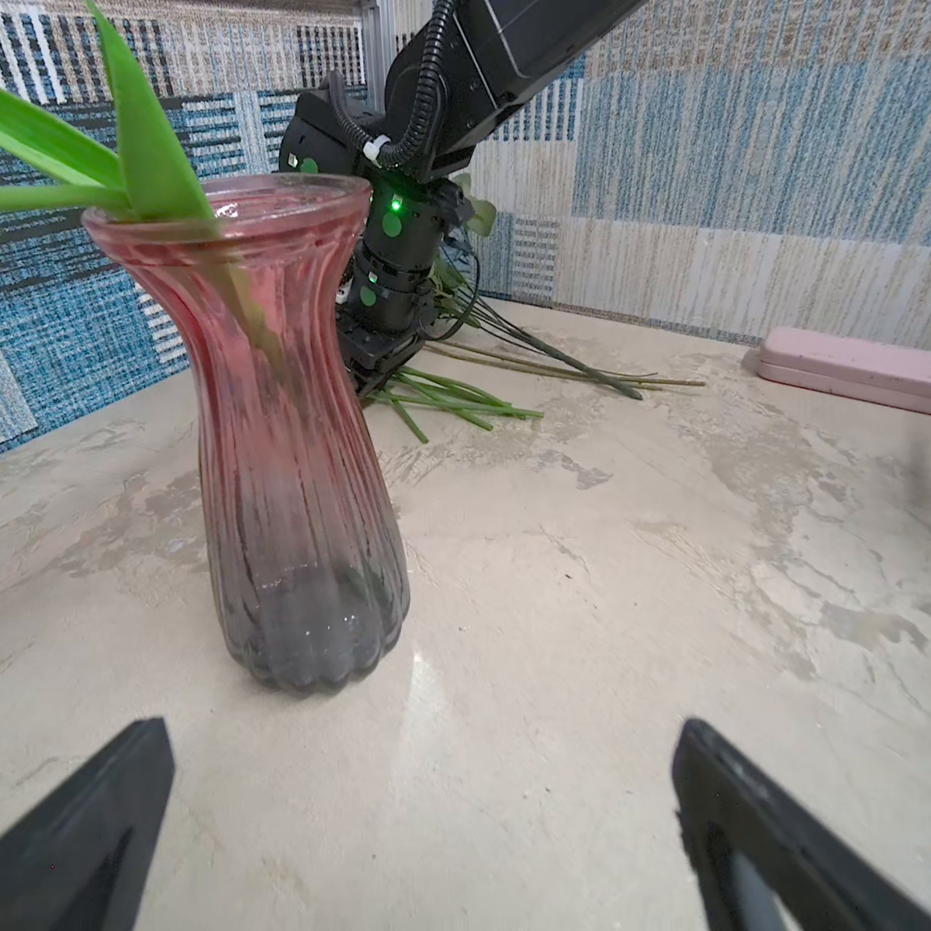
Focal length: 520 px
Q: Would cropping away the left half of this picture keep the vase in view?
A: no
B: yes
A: A
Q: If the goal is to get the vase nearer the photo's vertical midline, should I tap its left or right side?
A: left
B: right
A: A
